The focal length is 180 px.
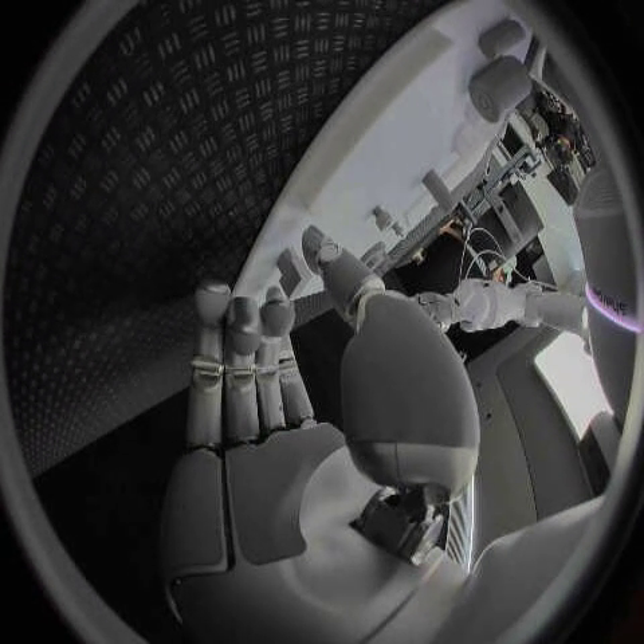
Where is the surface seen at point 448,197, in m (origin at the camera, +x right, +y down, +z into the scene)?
(0.124, -0.093, 0.129)

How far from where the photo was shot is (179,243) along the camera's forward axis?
0.071 metres

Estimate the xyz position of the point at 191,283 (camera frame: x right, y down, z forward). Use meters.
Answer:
(-0.080, -0.019, 0.098)

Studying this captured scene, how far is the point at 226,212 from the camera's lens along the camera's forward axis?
3.12 inches

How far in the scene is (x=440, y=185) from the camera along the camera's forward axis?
5.09 inches

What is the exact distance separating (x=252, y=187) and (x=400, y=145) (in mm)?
88

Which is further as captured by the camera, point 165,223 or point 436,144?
point 436,144

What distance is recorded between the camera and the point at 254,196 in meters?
0.084

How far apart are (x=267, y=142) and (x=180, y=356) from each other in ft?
0.558

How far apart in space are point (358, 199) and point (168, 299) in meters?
0.135

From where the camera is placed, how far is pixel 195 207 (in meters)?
0.064

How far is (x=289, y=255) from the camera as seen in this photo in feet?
0.421

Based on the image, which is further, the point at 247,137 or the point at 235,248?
the point at 235,248

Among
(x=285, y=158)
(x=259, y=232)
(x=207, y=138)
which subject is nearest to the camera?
(x=207, y=138)

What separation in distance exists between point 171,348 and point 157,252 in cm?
9.3

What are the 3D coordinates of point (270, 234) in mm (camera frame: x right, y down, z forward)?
(-29, -44, 107)

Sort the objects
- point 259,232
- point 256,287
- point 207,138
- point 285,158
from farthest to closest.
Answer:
1. point 256,287
2. point 259,232
3. point 285,158
4. point 207,138

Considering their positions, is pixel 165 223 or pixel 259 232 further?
pixel 259 232

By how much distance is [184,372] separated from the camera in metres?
0.181

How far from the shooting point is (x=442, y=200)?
0.134 m

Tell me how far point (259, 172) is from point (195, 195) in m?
0.032

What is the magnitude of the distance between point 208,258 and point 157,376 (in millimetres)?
132

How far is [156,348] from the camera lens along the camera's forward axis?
0.364ft
